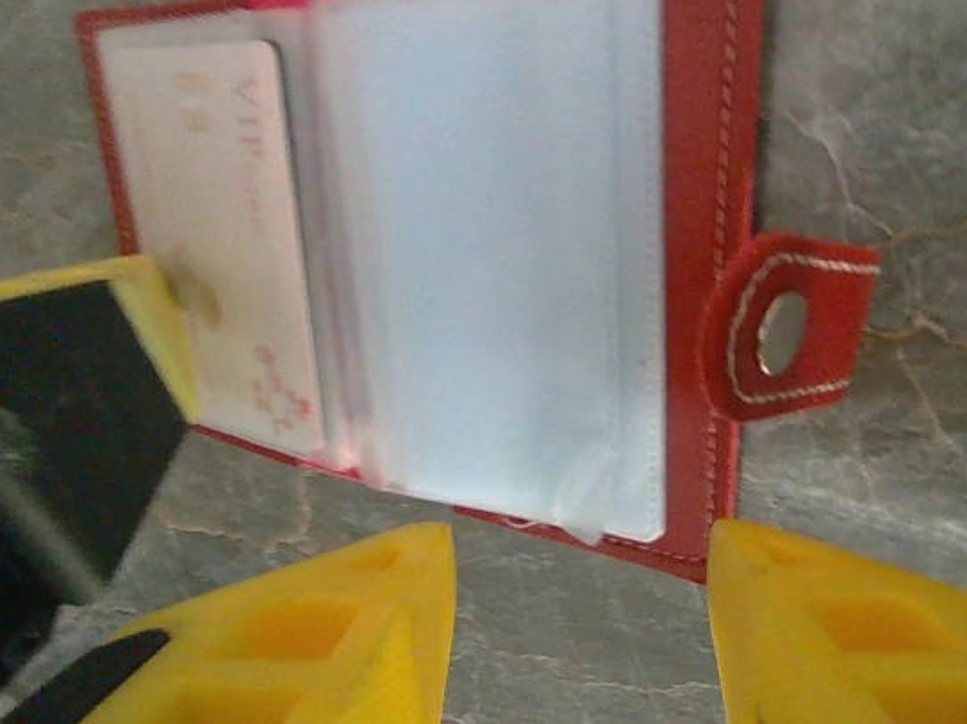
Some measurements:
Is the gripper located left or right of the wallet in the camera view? Right.
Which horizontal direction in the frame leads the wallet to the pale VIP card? Left.
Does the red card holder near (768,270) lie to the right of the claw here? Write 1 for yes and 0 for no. 1
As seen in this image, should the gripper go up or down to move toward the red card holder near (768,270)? Up.
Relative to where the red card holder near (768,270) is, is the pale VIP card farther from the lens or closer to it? Farther.
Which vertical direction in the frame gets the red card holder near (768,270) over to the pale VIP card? Up.
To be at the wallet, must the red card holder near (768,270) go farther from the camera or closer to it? Farther.
